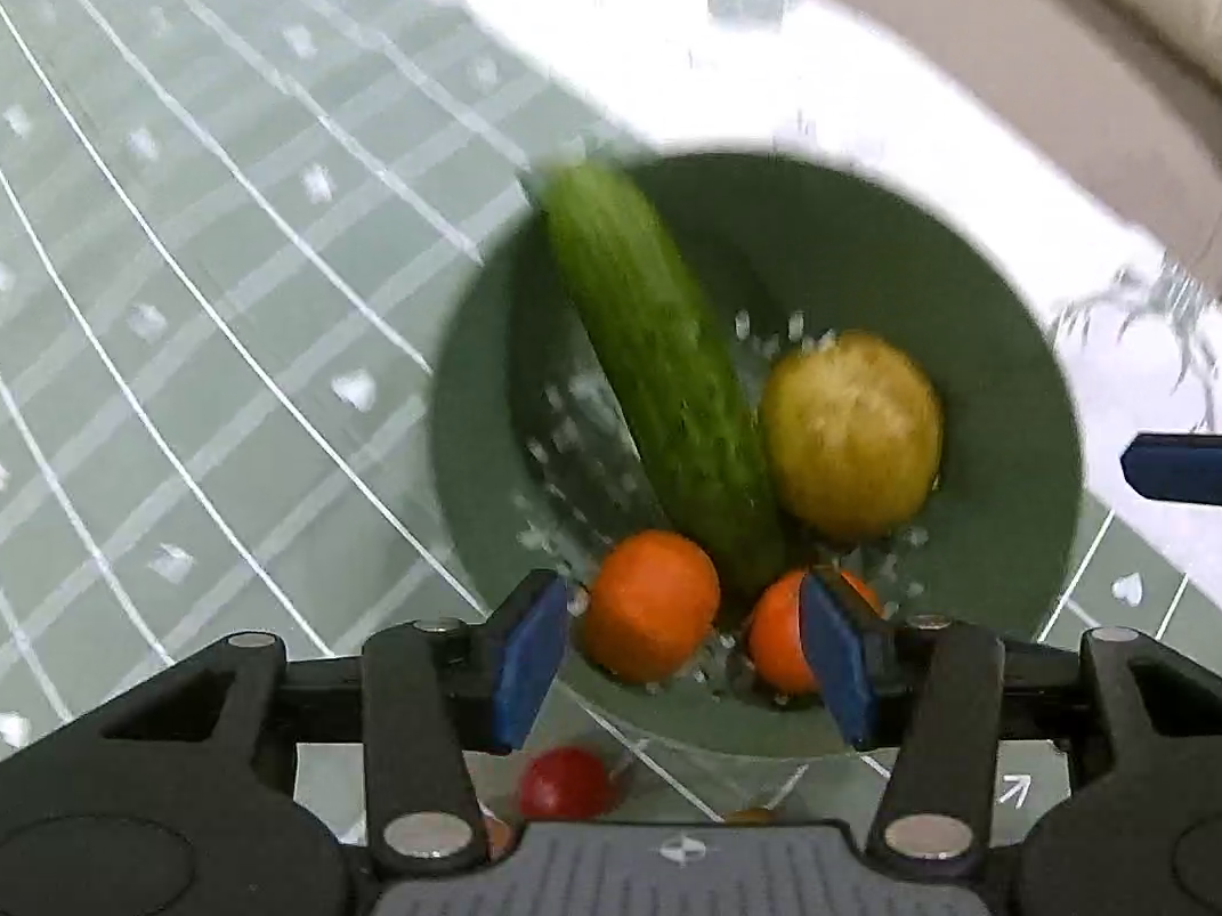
From the camera's view, relative to the small red fruit at pixel (565, 783), the yellow-green round fruit at pixel (852, 435) is on the right.
In this photo, the way the small red fruit at pixel (565, 783) must go, left or right, to reach the green bowl at pixel (1009, 353) is right.
With respect to the cucumber at pixel (653, 365), the green bowl at pixel (1009, 353) is positioned to the right in the frame.
Vertical direction in the photo, the cucumber at pixel (653, 365) to the small red fruit at pixel (565, 783): down.
The way the green bowl at pixel (1009, 353) must go, vertically in the frame, to land at the small red fruit at pixel (565, 783) is down.
Considering only the image's vertical axis, the way the yellow-green round fruit at pixel (852, 435) lies from the small red fruit at pixel (565, 783) is up.
